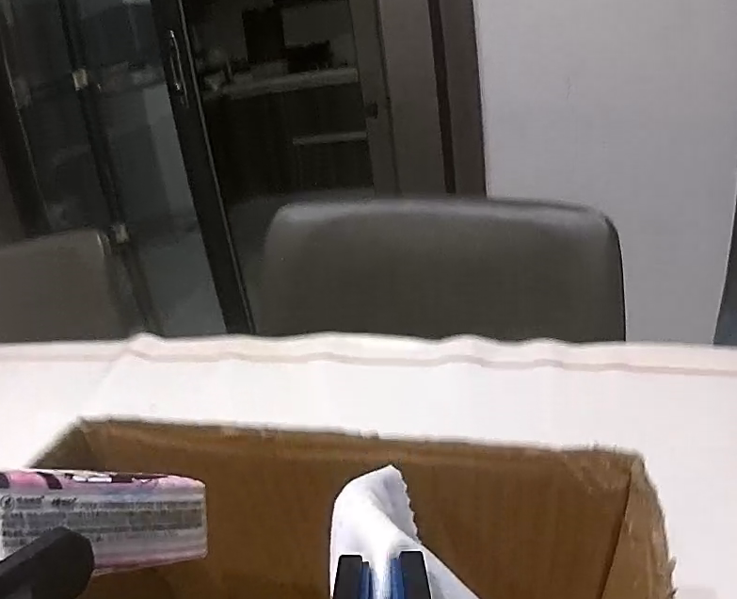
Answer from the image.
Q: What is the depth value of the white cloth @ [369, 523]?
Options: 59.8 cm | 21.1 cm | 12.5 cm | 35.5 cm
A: 12.5 cm
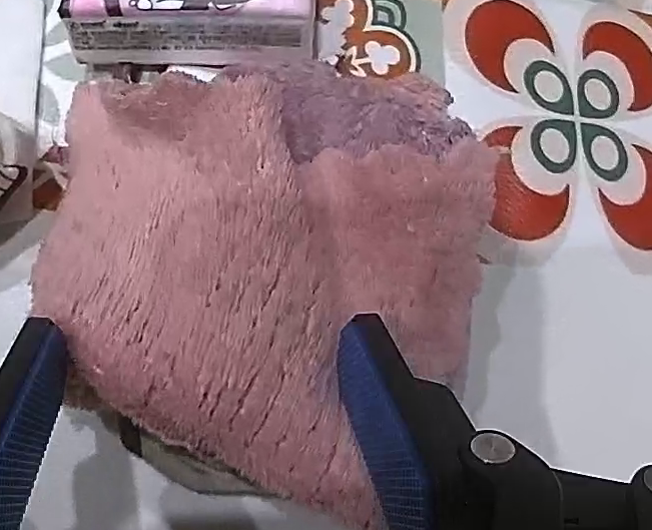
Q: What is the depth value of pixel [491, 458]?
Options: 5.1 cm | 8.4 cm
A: 8.4 cm
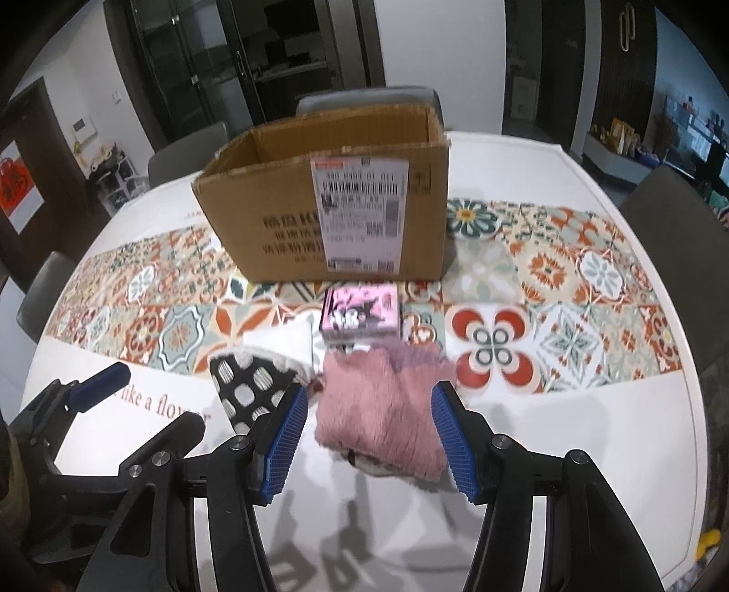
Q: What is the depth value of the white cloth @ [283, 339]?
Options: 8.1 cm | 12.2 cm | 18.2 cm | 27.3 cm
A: 27.3 cm
